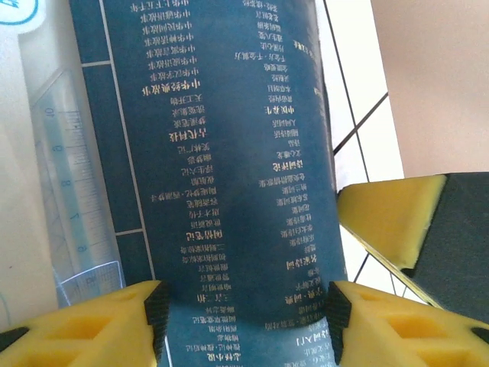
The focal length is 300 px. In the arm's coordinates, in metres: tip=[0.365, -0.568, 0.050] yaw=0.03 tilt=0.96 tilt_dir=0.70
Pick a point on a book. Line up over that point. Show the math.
Book: pixel (206, 91)
Spot straight below the gripper: (247, 295)
Gap right in the picture ~ -0.019 m
Gap up in the picture ~ 0.059 m
Picture right, in the arm's axes = (cos(yaw), sin(yaw)) = (cos(0.03), sin(0.03)) = (1.000, 0.030)
Picture up, in the arm's axes = (-sin(yaw), cos(yaw)) = (-0.030, 1.000)
Move = gap right * picture right + gap up * picture up = -0.019 * (1.000, 0.030) + 0.059 * (-0.030, 1.000) = (-0.021, 0.058) m
New position = tip + move = (0.365, -0.568) + (-0.021, 0.058) = (0.344, -0.510) m
Length of the move = sqrt((-0.021)**2 + 0.058**2) = 0.062 m
Already lined up (within 0.02 m)? 0.062 >= 0.02, so no
